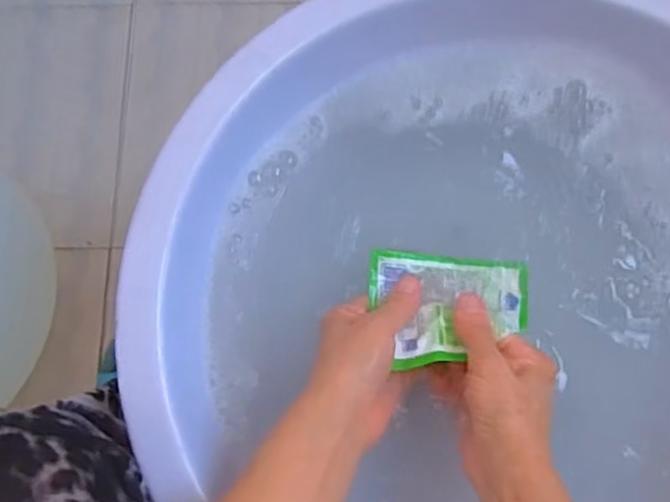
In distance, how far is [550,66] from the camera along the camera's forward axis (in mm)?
467

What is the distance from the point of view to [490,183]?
0.469 meters

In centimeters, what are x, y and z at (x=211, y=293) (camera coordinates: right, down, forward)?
(-7.9, 2.7, 44.5)

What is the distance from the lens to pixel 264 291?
1.489ft

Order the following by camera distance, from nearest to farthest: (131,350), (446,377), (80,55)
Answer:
(131,350), (446,377), (80,55)

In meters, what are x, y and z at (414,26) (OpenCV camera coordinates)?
(0.053, -0.151, 0.470)

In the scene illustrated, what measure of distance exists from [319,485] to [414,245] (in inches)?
7.06

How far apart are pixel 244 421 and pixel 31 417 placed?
14.8 cm

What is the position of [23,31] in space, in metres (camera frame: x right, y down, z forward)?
(-0.368, -0.259, 0.824)

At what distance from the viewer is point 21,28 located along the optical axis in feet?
2.710

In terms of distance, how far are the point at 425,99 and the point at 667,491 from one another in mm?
283

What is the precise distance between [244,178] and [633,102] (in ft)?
0.862

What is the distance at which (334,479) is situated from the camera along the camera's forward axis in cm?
36.4

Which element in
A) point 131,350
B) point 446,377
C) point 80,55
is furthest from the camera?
point 80,55

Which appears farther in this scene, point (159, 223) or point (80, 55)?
point (80, 55)

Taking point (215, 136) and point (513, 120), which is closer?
point (215, 136)

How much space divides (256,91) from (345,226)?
0.353ft

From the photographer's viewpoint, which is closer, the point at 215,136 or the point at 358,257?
the point at 215,136

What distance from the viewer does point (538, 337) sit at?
44.0cm

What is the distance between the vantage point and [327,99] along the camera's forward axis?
47.6cm

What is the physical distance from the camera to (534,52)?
466 mm

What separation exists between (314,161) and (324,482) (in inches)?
8.31

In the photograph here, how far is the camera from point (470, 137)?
468mm
